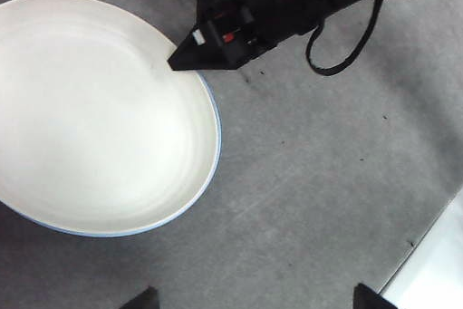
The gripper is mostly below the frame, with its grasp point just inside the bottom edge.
<question>you're the gripper. is the white plate at pixel (79,117) less than 20 inches from your fingertips? Return JSON.</question>
<answer>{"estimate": true}</answer>
